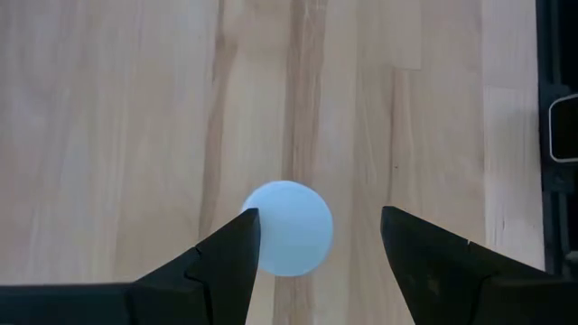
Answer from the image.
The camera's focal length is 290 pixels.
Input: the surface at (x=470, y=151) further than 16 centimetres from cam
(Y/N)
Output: Y
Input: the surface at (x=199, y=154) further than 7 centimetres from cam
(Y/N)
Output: Y
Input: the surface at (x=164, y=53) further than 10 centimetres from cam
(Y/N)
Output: Y
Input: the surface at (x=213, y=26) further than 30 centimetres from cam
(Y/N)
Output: N
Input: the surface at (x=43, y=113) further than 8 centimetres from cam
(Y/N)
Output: Y
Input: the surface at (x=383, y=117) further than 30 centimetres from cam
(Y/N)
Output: N
